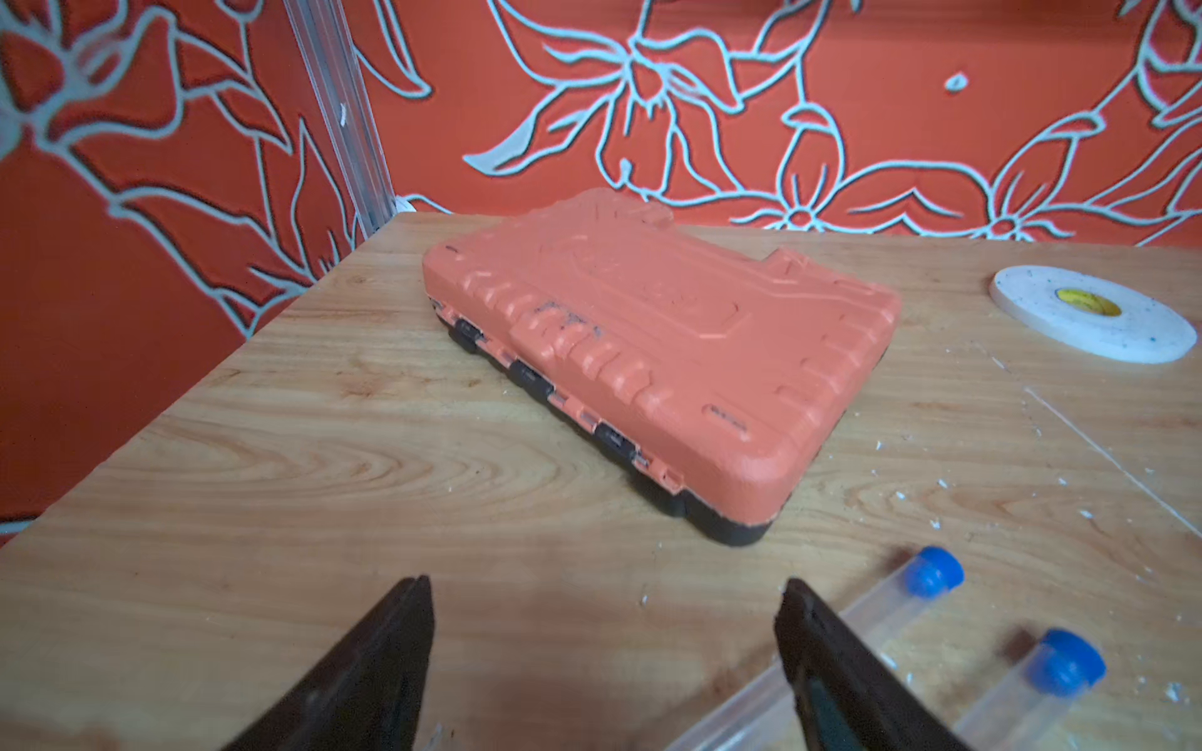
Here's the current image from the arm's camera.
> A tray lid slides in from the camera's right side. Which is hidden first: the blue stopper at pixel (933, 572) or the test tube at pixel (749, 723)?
The blue stopper
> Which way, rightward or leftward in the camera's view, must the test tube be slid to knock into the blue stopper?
Rightward
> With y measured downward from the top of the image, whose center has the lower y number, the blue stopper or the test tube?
The blue stopper
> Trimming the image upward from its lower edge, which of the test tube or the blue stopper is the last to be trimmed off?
The blue stopper
